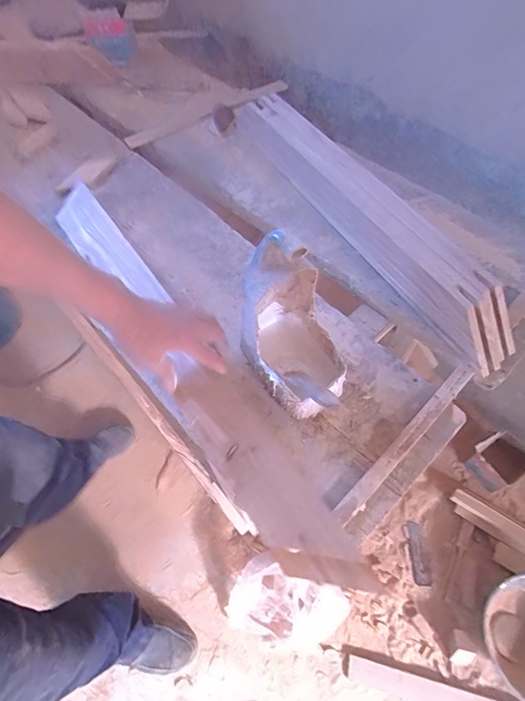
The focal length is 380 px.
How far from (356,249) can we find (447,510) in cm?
82.9

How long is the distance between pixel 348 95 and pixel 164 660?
1516mm

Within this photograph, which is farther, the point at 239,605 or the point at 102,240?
the point at 239,605

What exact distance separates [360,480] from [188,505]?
2.586 feet

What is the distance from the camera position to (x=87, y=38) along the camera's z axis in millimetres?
1077

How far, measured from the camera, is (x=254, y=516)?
17.26 inches

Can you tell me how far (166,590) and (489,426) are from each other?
1.055 metres

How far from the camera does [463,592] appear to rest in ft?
3.225

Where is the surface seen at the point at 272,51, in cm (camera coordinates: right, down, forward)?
(3.2, -92.9, 118.1)

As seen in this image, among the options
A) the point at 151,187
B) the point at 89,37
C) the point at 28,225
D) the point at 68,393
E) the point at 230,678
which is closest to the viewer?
the point at 28,225

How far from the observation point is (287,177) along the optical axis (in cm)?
81.4

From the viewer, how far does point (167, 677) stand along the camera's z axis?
928 mm

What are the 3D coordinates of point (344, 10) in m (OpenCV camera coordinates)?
(0.184, -0.766, 0.856)

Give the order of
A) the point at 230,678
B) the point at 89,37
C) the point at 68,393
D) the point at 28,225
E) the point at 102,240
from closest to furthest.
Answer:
the point at 28,225
the point at 102,240
the point at 230,678
the point at 89,37
the point at 68,393

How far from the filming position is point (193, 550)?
1066mm

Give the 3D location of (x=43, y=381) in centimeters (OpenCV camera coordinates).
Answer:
(-77.2, 10.8, 133.7)

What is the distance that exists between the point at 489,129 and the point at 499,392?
0.709 metres

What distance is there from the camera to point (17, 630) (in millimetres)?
503

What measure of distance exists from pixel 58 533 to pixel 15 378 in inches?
22.36

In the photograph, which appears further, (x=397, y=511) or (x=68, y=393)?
(x=68, y=393)

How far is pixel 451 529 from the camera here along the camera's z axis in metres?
1.063

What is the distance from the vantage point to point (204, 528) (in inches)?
42.91

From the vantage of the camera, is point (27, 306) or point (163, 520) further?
point (27, 306)
